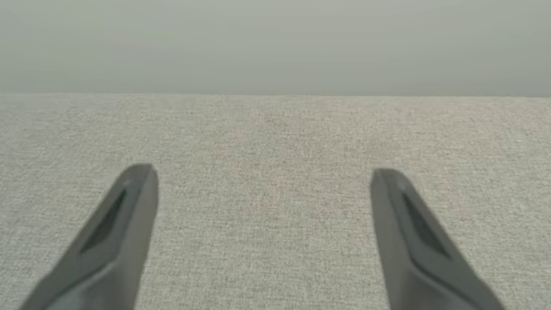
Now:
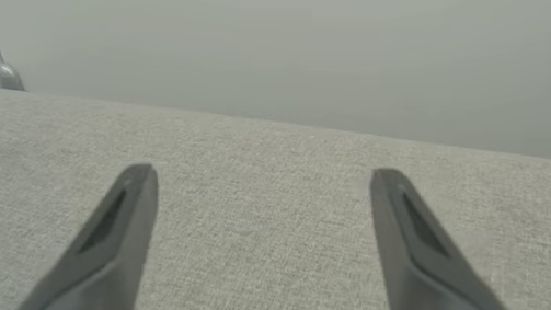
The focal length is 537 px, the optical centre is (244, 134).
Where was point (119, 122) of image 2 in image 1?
[6, 101]
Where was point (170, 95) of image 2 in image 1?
[32, 89]
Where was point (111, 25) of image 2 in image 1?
out of view
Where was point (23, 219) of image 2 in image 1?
out of view
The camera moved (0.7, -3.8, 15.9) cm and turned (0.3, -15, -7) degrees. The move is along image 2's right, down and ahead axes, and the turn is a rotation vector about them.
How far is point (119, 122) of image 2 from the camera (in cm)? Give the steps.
In image 1: (6, 101)
Lens distortion: small
Corrected for the turn = (6, 101) rotated by (-0.3, 15, 7) degrees = (165, 88)
Disparity in x = 165 - 119 = 46 px
Pixels from centre = 165 - 244 = -79 px
Depth = (focal length · move right - pixels from centre · move ahead) / disparity = (537 · 0.7 - (-79) · 15.9) / 46 = (375.9 - (-1256.1)) / 46 = 1632 / 46 = 35.5 cm
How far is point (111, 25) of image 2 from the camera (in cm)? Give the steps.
In image 1: out of view, so can't triangulate
Estimated depth ≈ 65.1 cm
